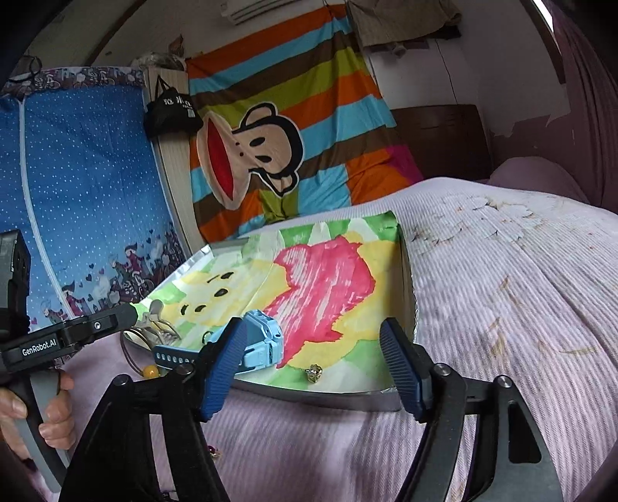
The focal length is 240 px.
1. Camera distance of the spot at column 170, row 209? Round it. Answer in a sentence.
That's 45 inches.
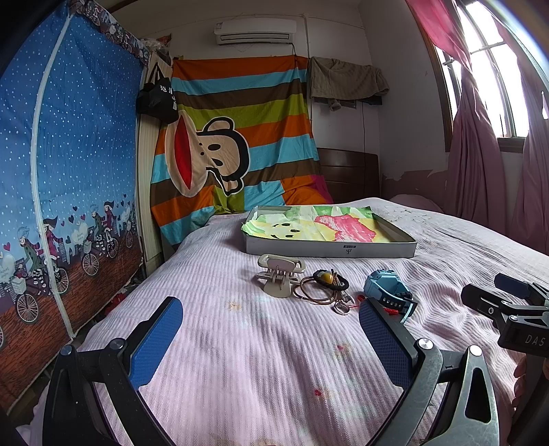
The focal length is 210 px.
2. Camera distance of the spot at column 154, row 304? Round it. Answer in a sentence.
That's 7 inches.
